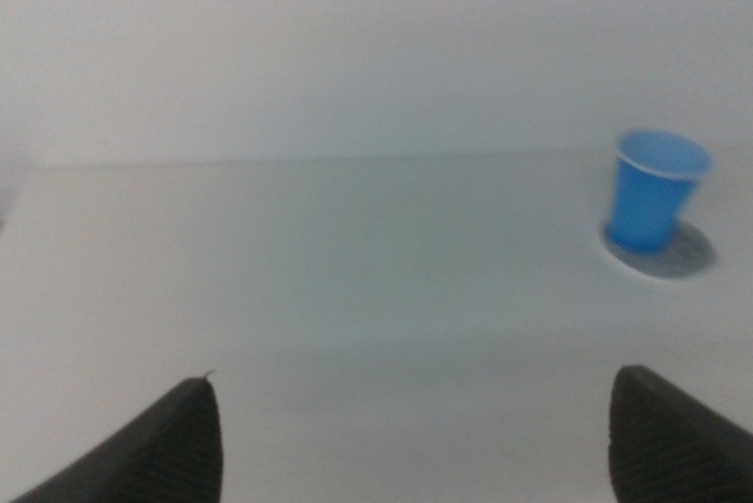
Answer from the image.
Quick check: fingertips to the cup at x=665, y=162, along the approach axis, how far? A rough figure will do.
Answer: 38 cm
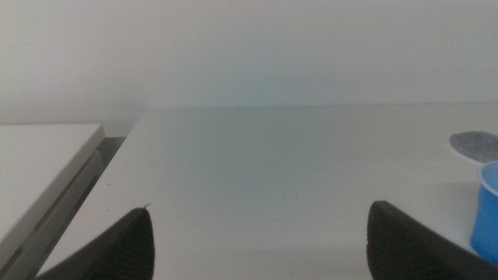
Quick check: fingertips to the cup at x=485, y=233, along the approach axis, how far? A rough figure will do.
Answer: 15 cm
